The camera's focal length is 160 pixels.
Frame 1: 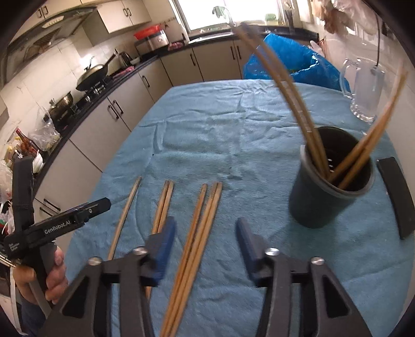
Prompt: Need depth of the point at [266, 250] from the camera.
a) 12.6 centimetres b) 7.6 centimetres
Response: b)

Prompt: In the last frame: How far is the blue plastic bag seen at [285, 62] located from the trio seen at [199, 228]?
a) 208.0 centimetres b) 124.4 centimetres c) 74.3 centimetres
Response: c)

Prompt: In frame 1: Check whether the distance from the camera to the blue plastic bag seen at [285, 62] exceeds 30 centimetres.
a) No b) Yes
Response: b)

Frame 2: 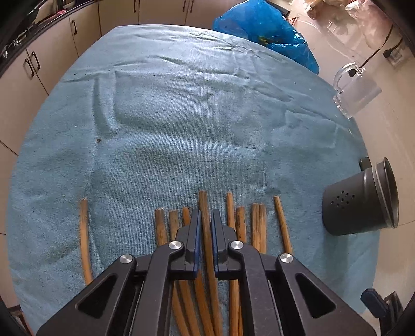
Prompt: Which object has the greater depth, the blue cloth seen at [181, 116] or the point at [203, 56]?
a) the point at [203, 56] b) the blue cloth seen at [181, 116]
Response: a)

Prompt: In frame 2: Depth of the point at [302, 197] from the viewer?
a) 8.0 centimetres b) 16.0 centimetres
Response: b)

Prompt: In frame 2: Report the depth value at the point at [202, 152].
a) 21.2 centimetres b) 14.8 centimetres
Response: b)

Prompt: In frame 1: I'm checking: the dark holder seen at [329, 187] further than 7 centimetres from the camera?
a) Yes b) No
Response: a)

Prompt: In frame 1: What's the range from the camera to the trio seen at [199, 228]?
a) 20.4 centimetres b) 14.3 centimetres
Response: a)

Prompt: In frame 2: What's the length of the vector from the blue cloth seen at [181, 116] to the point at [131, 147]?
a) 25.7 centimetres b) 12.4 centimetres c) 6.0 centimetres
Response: c)

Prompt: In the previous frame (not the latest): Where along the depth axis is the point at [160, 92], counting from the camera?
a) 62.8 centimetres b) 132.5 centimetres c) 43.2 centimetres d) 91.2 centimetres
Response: b)

